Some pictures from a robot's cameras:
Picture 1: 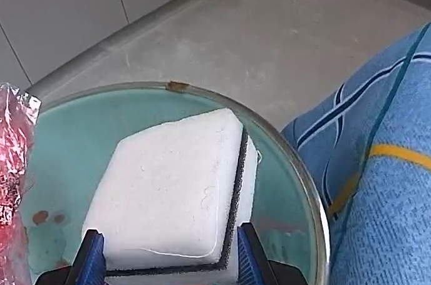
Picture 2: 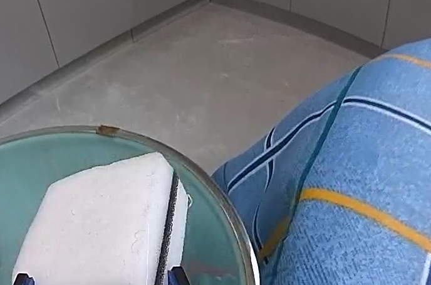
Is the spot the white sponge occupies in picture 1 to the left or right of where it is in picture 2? right
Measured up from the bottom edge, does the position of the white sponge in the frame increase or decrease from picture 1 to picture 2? decrease
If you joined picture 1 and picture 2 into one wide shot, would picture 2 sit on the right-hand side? yes
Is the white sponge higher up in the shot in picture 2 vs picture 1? no
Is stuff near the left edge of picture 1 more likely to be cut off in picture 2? yes
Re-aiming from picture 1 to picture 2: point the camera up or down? up
